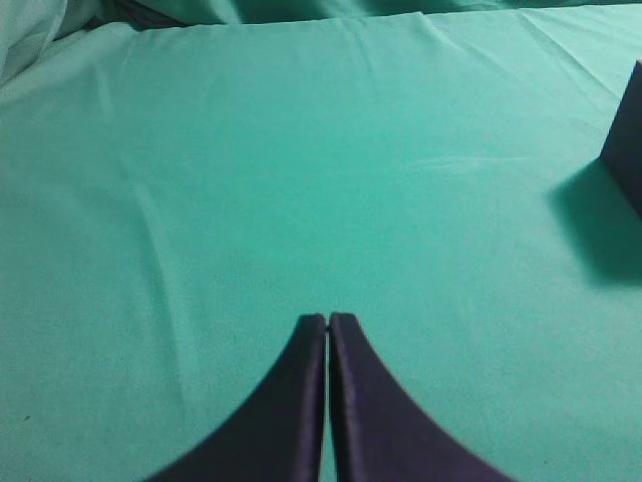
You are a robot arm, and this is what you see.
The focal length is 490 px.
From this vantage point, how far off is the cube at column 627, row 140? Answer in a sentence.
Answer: The estimated depth of the cube at column 627, row 140 from the camera is 35 centimeters.
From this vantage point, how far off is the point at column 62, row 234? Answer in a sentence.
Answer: The estimated depth of the point at column 62, row 234 from the camera is 35 centimeters.
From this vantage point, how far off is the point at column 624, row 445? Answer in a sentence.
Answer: The estimated depth of the point at column 624, row 445 from the camera is 22 centimeters.
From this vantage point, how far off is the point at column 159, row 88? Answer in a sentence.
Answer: The estimated depth of the point at column 159, row 88 from the camera is 51 centimeters.
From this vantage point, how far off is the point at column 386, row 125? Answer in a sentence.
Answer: The estimated depth of the point at column 386, row 125 from the camera is 44 centimeters.
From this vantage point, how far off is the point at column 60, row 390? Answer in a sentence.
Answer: The estimated depth of the point at column 60, row 390 from the camera is 26 centimeters.
